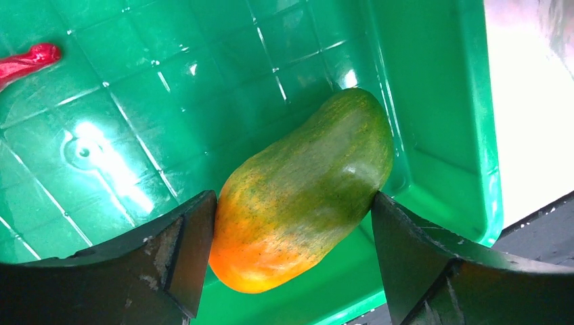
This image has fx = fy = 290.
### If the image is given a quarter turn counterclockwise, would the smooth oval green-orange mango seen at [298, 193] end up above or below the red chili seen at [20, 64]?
above

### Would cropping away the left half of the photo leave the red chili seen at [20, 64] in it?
no

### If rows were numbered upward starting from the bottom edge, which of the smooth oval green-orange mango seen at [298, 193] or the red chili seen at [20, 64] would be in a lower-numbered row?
the smooth oval green-orange mango

